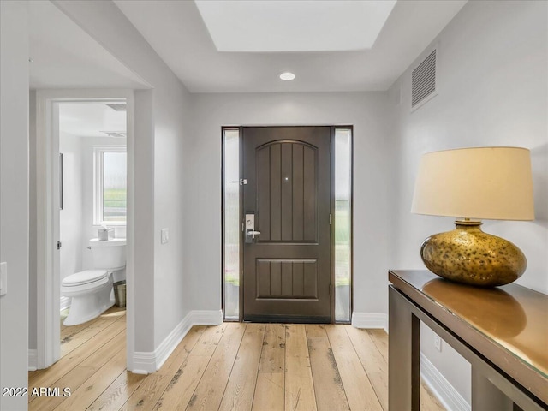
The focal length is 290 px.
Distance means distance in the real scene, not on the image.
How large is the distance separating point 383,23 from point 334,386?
2.46 meters

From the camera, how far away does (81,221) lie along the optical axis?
3.88 meters

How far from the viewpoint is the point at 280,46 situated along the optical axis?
2.14 metres

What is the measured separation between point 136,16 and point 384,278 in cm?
298

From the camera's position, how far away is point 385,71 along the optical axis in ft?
8.15

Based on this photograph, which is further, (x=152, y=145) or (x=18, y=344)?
(x=152, y=145)

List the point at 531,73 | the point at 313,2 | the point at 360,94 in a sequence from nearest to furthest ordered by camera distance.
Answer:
the point at 531,73, the point at 313,2, the point at 360,94

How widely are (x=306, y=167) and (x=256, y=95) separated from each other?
0.91m

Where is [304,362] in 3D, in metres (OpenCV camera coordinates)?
(0.24, 1.25, 2.28)

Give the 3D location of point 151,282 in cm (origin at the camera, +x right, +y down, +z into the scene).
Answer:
(-93, 58, 218)

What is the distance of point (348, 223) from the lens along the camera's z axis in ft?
9.96

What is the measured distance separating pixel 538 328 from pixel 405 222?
68.4 inches

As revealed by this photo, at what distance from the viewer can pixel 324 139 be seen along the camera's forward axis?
2.99 metres

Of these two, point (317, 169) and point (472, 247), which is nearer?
point (472, 247)

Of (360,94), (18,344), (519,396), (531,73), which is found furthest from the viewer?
(360,94)

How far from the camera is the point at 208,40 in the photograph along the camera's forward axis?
2.00 m

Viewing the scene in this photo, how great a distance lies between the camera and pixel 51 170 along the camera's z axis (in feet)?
7.47

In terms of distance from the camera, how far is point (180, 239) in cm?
282

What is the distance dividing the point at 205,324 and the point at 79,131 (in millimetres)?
2904

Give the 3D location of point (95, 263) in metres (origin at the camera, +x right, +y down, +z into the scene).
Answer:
(-2.19, 0.71, 3.50)

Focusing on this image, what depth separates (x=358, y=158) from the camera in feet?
9.62

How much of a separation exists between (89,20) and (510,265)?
2.16 metres
